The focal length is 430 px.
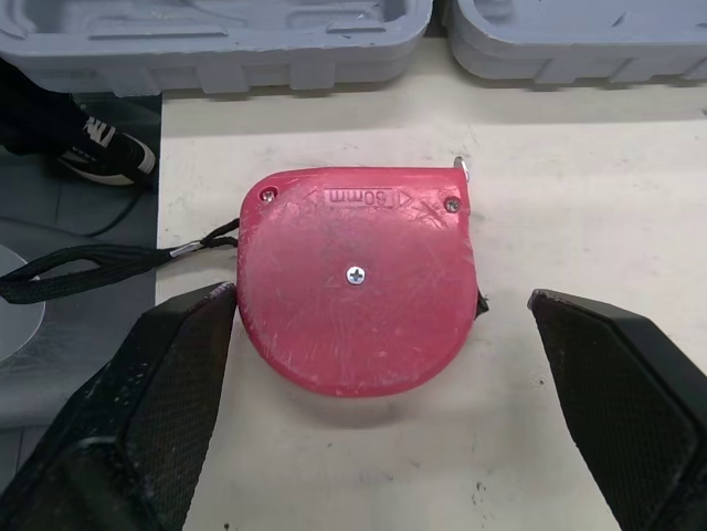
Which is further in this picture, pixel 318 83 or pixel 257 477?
pixel 318 83

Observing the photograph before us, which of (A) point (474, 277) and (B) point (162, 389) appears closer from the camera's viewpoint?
(B) point (162, 389)

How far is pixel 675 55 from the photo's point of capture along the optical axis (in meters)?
0.124

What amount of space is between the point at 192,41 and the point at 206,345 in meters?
0.079

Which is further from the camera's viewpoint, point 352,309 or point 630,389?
point 352,309

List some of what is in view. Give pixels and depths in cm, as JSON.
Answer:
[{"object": "red tape measure", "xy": [359, 287], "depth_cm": 9.3}]

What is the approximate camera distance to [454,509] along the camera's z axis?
0.100 meters

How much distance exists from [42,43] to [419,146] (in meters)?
0.101

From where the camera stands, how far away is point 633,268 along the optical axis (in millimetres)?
122

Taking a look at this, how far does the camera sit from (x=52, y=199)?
822 millimetres

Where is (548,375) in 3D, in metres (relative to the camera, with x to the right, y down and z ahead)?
(0.049, 0.027, 0.108)

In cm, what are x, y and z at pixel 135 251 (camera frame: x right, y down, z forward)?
(-5.6, -0.4, 11.0)

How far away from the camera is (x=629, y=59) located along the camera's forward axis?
0.408 ft

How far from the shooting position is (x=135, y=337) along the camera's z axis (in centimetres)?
6.7

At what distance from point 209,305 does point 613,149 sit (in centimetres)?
12.7

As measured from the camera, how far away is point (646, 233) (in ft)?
0.414

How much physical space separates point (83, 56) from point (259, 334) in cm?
8.5

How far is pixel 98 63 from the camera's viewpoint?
11.1 cm
